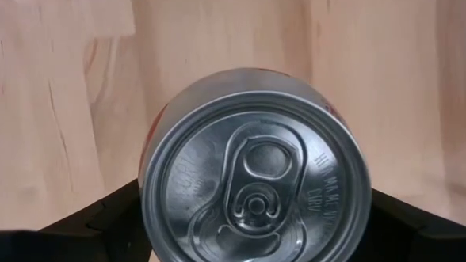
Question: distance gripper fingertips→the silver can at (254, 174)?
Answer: About 38 mm straight-line.

